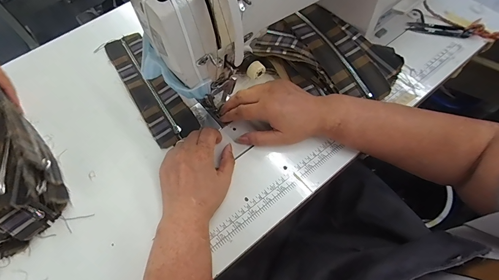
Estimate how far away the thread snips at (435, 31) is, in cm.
49.5
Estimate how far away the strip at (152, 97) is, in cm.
47.6
